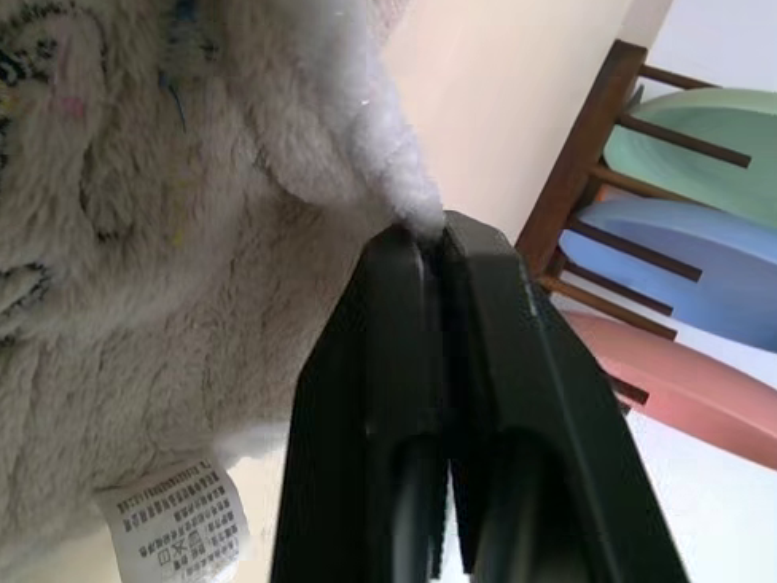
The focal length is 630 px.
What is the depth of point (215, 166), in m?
0.080
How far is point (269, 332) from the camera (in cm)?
10.7
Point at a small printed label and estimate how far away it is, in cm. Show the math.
Position in the image: (177, 516)
Endpoints: (115, 551), (243, 512)
Span in the image = √((243 − 115)² + (551 − 512)²) = 134 px
Actual span ≈ 2.1 cm
Distance from the camera = focal length × actual span ÷ span in the image = 630 × 2.1 ÷ 134 = 9.9 cm
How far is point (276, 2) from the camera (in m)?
0.069
